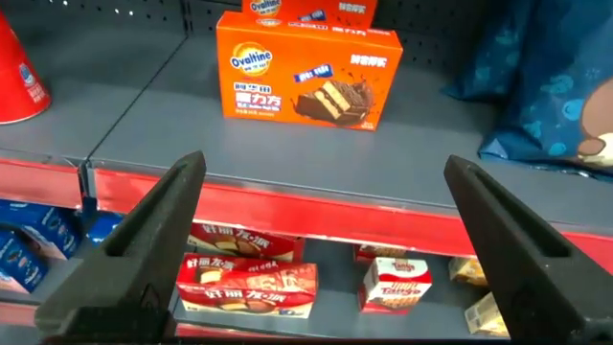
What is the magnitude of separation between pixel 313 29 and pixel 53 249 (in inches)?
25.00

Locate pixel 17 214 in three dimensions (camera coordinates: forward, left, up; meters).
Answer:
(0.550, 0.502, -0.074)

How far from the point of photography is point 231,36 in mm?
304

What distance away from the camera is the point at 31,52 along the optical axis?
40.3 centimetres

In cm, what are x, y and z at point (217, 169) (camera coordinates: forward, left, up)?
(30.1, 8.3, 0.3)

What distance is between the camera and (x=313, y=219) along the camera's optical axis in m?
0.306

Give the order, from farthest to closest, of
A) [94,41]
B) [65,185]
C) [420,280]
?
1. [420,280]
2. [94,41]
3. [65,185]

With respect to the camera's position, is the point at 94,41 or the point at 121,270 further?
the point at 94,41

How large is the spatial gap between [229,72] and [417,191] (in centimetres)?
22.5

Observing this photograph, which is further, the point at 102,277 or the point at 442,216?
the point at 442,216

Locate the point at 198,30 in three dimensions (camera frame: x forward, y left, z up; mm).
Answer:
(496, 168, 223)

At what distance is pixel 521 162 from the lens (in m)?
0.365

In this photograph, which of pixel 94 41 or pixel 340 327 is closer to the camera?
pixel 94 41

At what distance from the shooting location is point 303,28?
31.9 centimetres

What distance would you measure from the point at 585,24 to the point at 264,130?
0.328 m

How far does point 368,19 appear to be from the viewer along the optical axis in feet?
1.493

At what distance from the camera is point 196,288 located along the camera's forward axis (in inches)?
20.41

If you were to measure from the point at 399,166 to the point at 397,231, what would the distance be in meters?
0.070

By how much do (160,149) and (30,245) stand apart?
47.9 centimetres

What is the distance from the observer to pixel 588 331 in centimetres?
6.2

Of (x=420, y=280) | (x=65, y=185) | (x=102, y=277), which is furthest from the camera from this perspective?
(x=420, y=280)

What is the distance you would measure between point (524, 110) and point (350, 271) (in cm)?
45.1

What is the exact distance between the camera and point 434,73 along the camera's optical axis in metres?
0.518
